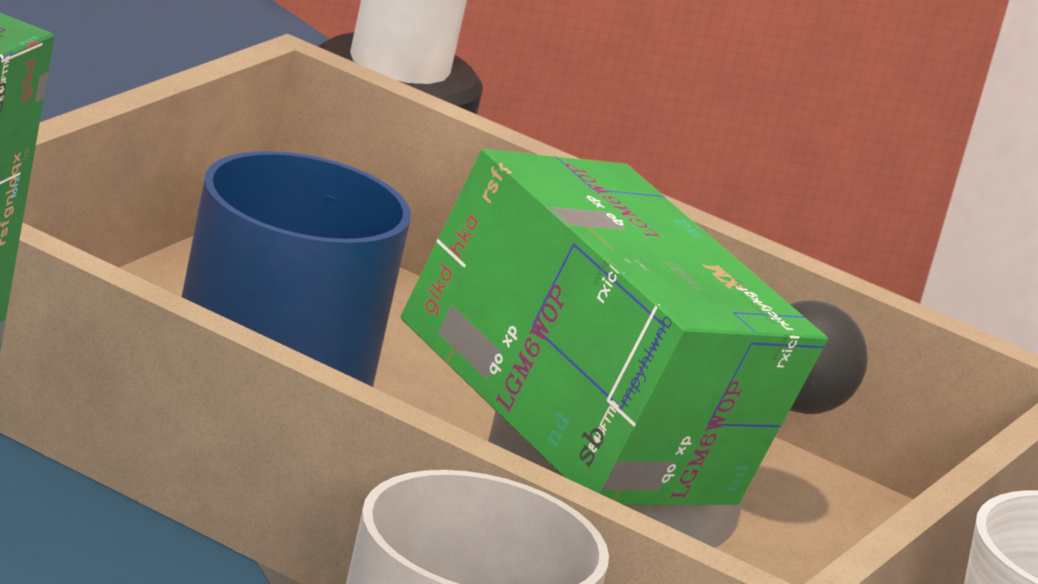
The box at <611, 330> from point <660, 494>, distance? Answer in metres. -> 0.06 m.
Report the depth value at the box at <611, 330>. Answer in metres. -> 1.15 m.
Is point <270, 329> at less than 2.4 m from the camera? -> Yes.
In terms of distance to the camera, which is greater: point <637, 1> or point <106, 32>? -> Point <637, 1>.
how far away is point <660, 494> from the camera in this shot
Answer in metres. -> 1.17 m.
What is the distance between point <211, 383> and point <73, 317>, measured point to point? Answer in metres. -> 0.06 m.
